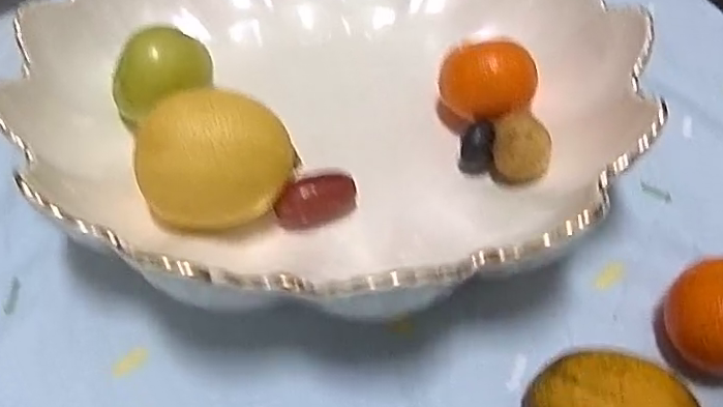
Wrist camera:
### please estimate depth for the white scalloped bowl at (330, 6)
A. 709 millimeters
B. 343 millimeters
B

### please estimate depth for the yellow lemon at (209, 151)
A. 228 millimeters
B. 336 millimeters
A

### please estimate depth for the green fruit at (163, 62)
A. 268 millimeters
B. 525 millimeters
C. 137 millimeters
A

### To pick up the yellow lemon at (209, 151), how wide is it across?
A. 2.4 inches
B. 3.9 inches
A

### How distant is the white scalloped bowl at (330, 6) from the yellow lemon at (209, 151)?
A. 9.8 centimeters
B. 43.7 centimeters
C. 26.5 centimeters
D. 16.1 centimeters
D

